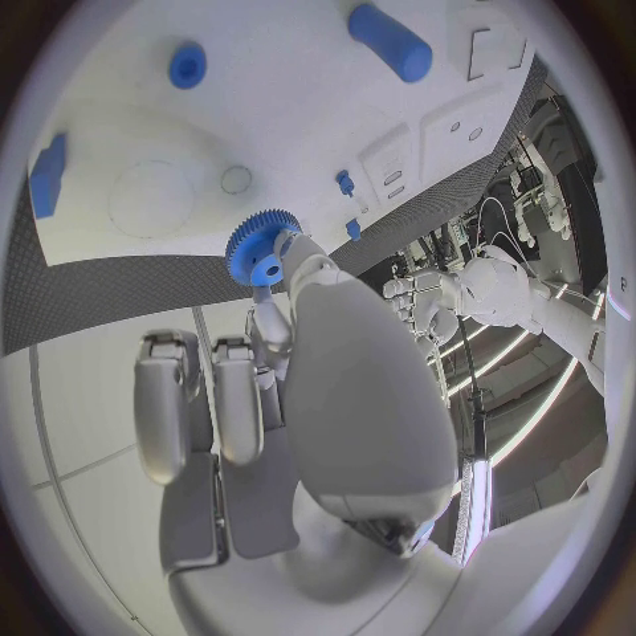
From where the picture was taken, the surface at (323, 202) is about 19.1 cm away.
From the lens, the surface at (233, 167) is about 10.3 cm away.
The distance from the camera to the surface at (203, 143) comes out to 7.5 cm.
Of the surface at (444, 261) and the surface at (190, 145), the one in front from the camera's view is the surface at (190, 145).
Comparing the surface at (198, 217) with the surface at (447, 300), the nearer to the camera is the surface at (198, 217).
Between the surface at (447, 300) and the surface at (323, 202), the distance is 23.7 cm.
